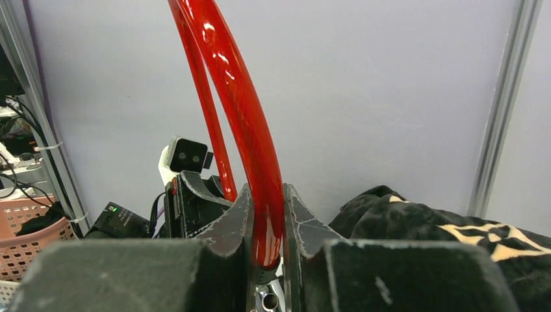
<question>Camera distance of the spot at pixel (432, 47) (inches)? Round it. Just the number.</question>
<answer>24</answer>
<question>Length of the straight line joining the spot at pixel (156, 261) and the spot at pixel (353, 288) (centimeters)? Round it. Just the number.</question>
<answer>2</answer>
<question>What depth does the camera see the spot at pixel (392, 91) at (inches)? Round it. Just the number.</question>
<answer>25</answer>
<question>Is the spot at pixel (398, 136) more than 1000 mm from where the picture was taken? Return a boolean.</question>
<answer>false</answer>
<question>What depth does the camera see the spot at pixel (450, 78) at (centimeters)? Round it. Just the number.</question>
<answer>64</answer>
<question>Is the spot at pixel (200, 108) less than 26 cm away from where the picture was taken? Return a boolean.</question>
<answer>false</answer>
